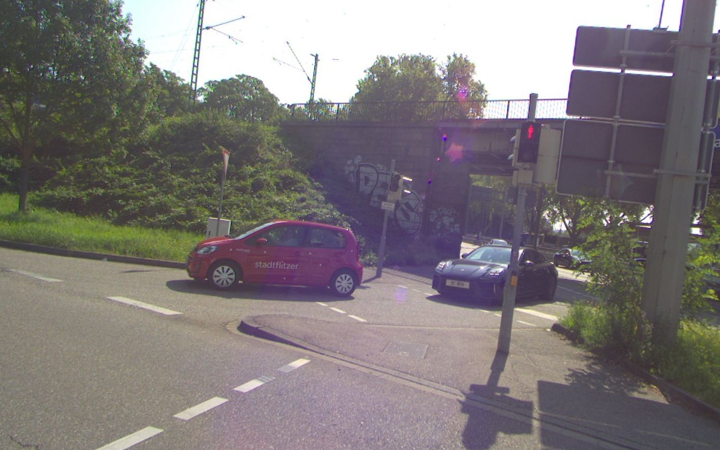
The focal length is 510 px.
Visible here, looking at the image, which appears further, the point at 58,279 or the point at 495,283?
the point at 495,283

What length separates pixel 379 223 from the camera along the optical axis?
24362mm

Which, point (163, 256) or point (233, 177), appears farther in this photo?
point (233, 177)

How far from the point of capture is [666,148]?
6980mm

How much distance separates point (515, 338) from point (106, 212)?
55.0 ft

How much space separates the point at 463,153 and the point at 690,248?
19813 mm

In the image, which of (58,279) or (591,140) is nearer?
(591,140)

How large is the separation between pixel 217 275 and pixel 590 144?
697cm

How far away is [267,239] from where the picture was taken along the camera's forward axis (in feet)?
33.0

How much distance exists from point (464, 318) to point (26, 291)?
7.12m

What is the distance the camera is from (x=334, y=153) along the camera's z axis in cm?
2751

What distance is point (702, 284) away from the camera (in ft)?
22.0

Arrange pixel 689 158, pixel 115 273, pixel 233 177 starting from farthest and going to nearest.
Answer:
pixel 233 177 → pixel 115 273 → pixel 689 158

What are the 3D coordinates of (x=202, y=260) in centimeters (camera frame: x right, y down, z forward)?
(-295, 64, 985)

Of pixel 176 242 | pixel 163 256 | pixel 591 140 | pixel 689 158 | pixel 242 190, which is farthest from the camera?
pixel 242 190

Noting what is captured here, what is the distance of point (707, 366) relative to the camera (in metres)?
5.81

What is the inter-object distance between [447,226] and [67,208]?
1561 centimetres

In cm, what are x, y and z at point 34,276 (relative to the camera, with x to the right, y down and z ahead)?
(-547, 85, 914)

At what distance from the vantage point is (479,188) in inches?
2477

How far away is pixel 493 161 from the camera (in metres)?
25.2

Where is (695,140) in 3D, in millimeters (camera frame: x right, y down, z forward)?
(4722, -1148, 6698)

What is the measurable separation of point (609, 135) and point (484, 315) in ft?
14.4

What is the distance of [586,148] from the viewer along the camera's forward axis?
301 inches
